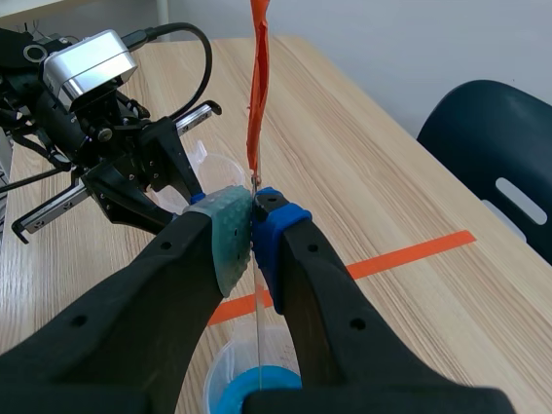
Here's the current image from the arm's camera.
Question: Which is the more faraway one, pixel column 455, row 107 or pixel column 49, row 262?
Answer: pixel column 455, row 107

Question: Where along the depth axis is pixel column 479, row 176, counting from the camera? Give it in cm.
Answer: 68.2

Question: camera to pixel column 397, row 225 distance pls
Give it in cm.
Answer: 48.7

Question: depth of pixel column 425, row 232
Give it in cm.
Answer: 48.2

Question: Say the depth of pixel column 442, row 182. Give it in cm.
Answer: 55.3

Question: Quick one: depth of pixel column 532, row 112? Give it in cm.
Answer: 60.7

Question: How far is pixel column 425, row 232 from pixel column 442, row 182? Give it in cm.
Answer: 11.3

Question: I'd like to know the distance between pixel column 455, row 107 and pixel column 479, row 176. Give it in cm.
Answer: 13.5

